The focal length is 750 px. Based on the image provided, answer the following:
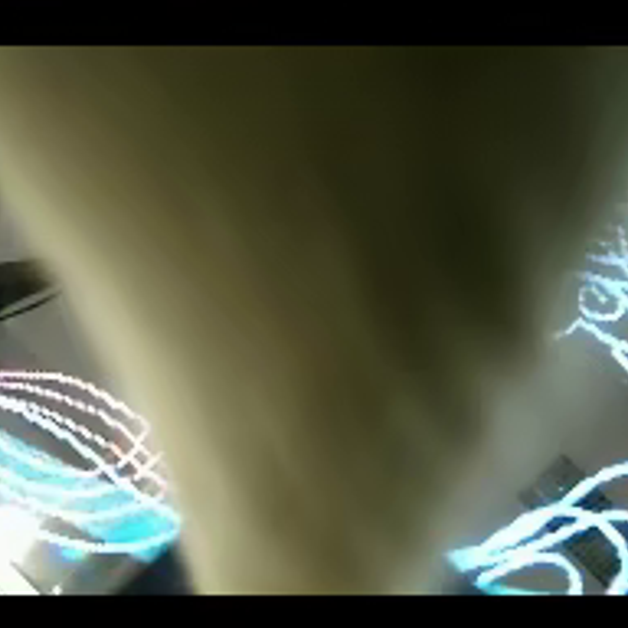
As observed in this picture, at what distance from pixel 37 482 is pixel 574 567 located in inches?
9.01

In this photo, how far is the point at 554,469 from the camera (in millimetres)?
308

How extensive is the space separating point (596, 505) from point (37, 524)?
0.23 m

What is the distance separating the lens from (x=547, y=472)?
309 mm

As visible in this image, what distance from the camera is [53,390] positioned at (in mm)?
313

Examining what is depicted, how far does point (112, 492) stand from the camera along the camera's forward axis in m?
0.31

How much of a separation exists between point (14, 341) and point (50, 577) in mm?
103

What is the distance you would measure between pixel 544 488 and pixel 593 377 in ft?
0.16

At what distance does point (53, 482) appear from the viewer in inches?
12.36

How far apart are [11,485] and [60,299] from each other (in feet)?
0.28

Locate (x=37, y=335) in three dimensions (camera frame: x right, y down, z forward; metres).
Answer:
(-0.117, 0.009, 0.313)

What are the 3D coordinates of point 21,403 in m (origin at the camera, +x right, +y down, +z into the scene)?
(-0.125, 0.038, 0.313)

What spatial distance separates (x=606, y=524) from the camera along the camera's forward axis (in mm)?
310

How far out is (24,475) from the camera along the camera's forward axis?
1.030 ft

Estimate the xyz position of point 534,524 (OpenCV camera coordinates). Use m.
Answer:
(0.091, 0.087, 0.309)

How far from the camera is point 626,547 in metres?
0.31

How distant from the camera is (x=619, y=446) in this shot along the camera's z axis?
30.8 cm

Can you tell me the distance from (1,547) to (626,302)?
0.918ft
